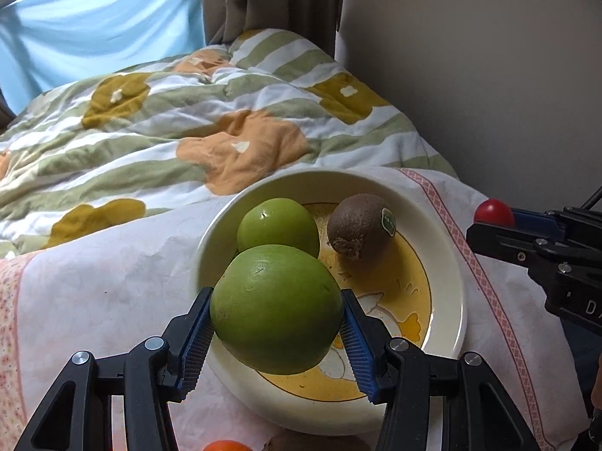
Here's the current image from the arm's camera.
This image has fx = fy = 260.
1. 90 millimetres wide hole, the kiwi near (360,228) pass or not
yes
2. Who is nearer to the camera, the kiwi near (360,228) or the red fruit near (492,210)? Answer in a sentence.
Between the kiwi near (360,228) and the red fruit near (492,210), the one that comes first in depth is the red fruit.
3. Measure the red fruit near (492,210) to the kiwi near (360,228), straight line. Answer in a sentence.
The distance of the red fruit near (492,210) from the kiwi near (360,228) is about 89 millimetres.
